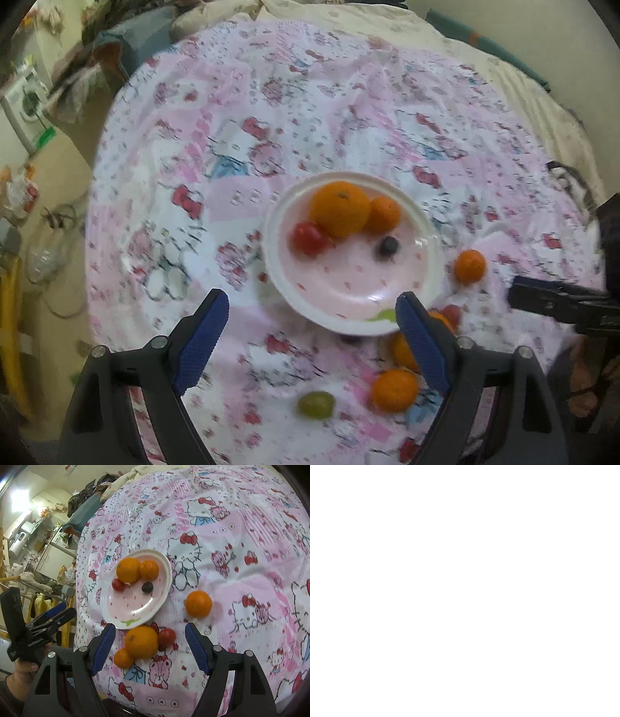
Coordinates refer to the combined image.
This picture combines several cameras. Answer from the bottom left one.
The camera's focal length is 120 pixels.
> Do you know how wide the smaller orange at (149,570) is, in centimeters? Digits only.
4.0
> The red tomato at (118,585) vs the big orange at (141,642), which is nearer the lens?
big orange
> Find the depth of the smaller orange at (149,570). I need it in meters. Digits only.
0.242
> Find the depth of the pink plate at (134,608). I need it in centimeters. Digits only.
26.1
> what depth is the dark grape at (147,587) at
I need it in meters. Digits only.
0.245
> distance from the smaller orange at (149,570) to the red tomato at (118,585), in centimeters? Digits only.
9.2
